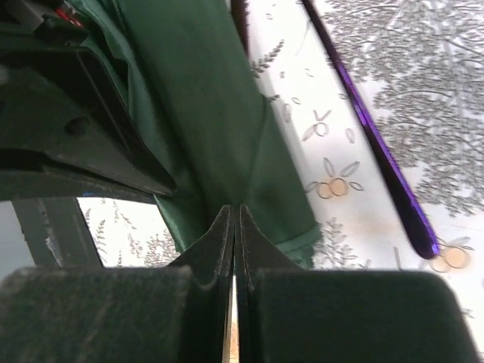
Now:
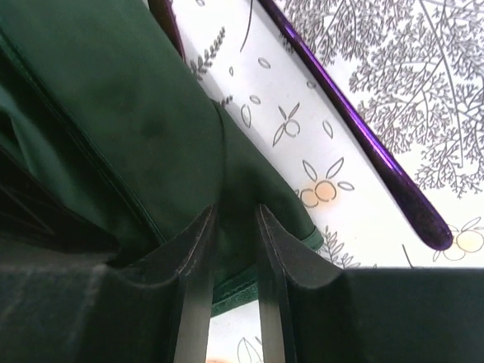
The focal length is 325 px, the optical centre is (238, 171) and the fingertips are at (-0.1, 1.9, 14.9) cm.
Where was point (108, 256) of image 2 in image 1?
[165, 192]
